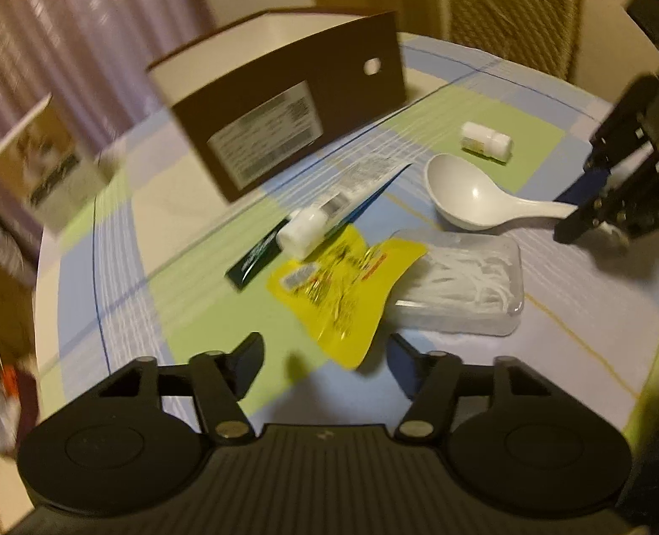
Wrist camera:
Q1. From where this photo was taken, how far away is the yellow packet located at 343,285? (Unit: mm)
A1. That's 177 mm.

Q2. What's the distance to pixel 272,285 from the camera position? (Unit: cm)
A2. Maybe 22 cm.

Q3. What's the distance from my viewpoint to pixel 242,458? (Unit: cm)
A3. It's 5 cm away.

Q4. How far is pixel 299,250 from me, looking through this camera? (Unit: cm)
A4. About 22 cm.

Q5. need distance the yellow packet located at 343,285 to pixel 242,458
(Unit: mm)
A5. Best guess: 131 mm.

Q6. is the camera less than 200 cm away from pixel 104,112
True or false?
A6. true

